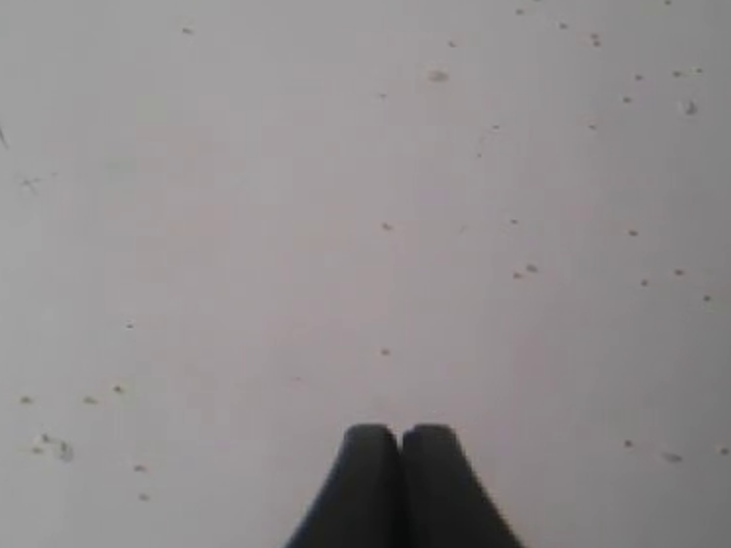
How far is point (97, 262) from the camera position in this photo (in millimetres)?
256

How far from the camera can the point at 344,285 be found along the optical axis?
0.263 meters

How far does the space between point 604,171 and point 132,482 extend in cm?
15.4

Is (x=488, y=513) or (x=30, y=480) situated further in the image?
(x=30, y=480)

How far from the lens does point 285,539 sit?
0.250 meters

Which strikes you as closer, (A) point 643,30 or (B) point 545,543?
(B) point 545,543

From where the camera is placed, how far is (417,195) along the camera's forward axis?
27.0 centimetres

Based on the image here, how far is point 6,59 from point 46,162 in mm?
30

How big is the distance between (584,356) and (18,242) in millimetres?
155

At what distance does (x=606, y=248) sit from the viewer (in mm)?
274

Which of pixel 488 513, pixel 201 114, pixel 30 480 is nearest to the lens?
pixel 488 513

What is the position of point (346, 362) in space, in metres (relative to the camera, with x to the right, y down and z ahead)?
(-0.005, 0.024, 0.260)

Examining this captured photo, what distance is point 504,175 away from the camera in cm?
27.4

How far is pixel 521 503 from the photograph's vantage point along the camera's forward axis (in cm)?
25.9

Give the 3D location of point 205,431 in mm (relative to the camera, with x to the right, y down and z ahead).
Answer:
(-41, 40, 252)

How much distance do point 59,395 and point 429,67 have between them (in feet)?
0.442

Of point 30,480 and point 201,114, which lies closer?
point 30,480

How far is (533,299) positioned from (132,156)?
11.7 centimetres

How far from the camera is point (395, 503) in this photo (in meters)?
0.095

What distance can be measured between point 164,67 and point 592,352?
14.3 centimetres

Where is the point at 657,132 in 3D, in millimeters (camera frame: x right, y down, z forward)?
(85, -41, 281)

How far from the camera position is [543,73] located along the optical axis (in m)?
0.280

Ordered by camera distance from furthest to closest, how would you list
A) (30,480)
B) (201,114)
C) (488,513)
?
(201,114) > (30,480) > (488,513)
